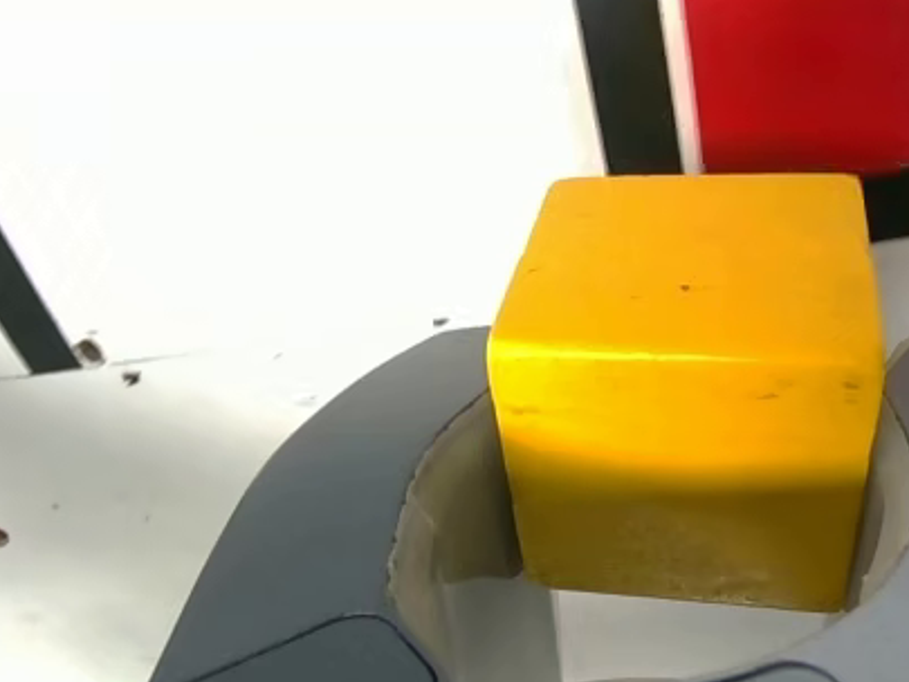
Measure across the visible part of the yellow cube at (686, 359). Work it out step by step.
Physical size ≈ 5.4 cm
Edge pixels: (686, 176), (686, 600)
Apparent size = 600 − 176 = 424 px
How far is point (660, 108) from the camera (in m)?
0.199
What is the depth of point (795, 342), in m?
0.087
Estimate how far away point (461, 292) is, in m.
0.233
